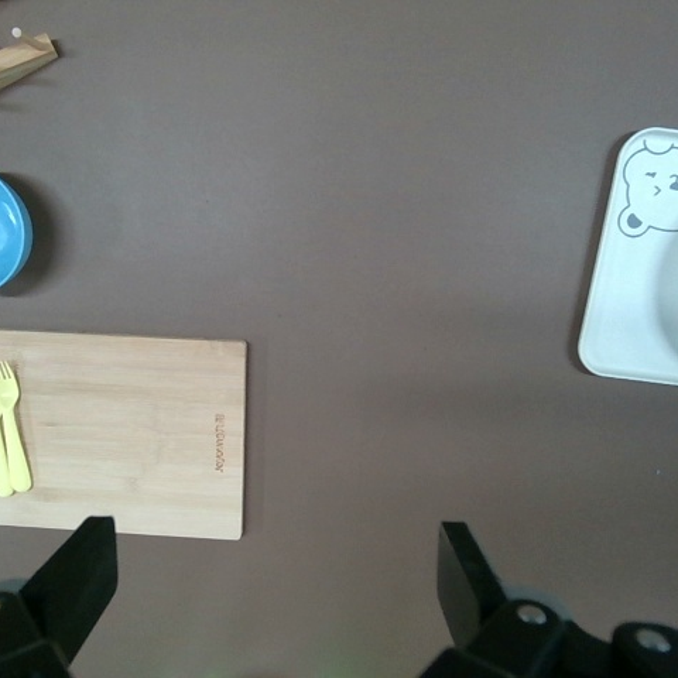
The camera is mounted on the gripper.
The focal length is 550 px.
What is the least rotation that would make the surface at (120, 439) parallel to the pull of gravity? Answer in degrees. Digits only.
90
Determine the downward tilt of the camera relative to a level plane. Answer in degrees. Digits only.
81
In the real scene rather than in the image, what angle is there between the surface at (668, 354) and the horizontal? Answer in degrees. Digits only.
1
